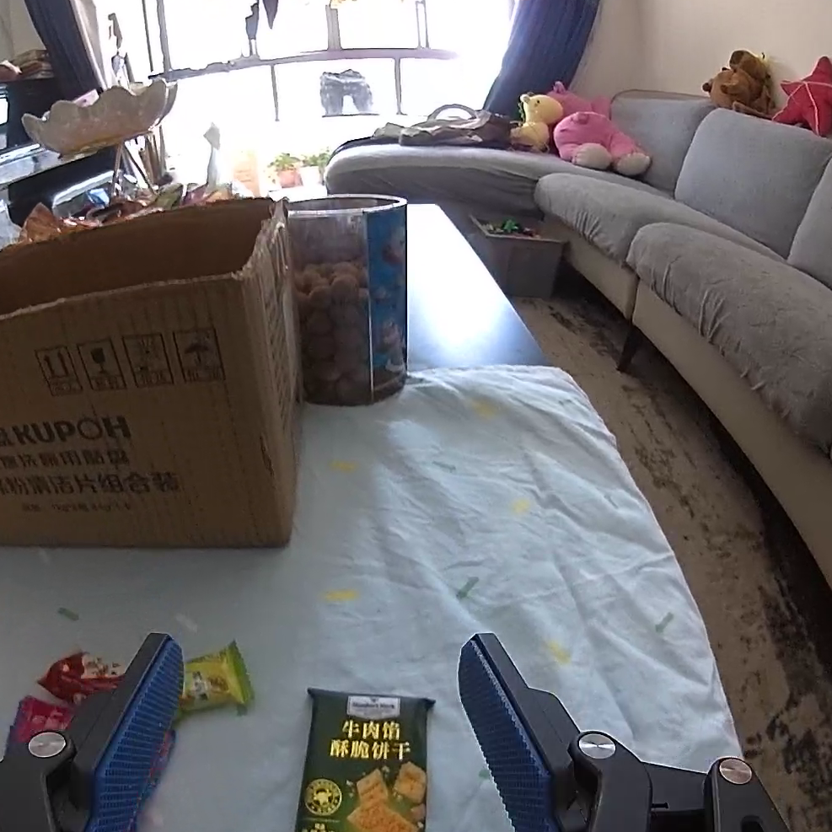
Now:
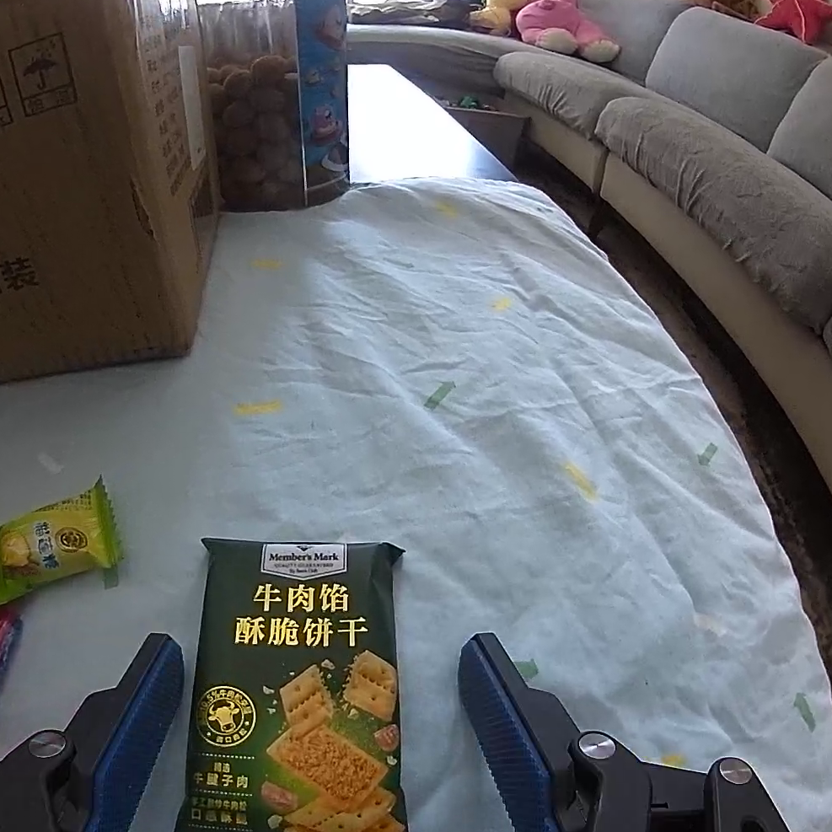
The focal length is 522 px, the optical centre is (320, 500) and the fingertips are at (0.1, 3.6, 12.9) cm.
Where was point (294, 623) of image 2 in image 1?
[366, 745]
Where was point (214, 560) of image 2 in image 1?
[316, 704]
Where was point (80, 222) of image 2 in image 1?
[219, 457]
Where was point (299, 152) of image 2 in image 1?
[368, 357]
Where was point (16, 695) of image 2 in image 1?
[172, 783]
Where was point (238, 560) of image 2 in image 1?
[332, 705]
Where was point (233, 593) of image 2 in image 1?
[329, 725]
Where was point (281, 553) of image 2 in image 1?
[359, 702]
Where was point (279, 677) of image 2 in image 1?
[356, 775]
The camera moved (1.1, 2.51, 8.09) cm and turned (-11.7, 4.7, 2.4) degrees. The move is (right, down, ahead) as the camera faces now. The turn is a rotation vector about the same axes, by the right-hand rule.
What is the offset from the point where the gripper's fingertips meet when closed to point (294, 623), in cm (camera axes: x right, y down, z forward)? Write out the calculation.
Same point in image 1: (366, 745)
Lens distortion: too large to triangulate
Estimated depth ≈ 11.7 cm
Right of the camera = (x - centre x) · depth / focal length = (294 - 320) · 11.7 / 522 = -0.6 cm
Down from the camera = (y - centre y) · depth / focal length = (623 - 500) · 11.7 / 522 = 2.8 cm
From the fingertips = (right, down, depth) - fingertips = (-0.6, 2.8, 11.7) - (0.1, 3.6, 12.9) = (-0.7, -0.8, -1.2) cm
If I closed now, would that point be between the fingertips? maybe
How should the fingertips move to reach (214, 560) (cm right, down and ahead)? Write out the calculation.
Same point in image 1: (316, 704)
Lens distortion: small
Corrected for the turn = (316, 704) rotated by (11.7, -4.7, -2.4) degrees = (280, 590)
Disparity in x = 280 - 214 = 66 px
Pixels from centre = 280 - 320 = -40 px
Depth = (focal length · move right - pixels from centre · move ahead) / disparity = (522 · 1.1 - (-40) · 8.09) / 66 = (574.2 - (-323.6)) / 66 = 897.8 / 66 = 13.6 cm
Right of the camera = (x - centre x) · depth / focal length = (214 - 320) · 13.6 / 522 = -2.8 cm
Down from the camera = (y - centre y) · depth / focal length = (560 - 500) · 13.6 / 522 = 1.6 cm
From the fingertips = (right, down, depth) - fingertips = (-2.8, 1.6, 13.6) - (0.1, 3.6, 12.9) = (-2.9, -2.0, 0.7) cm
If I closed now, would that point be between the fingertips? no
